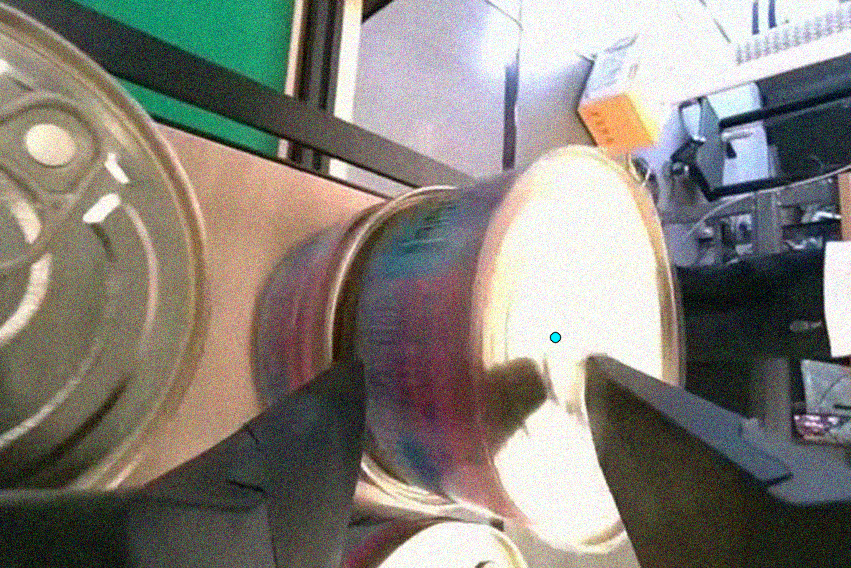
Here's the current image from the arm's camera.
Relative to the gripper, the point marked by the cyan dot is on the right.
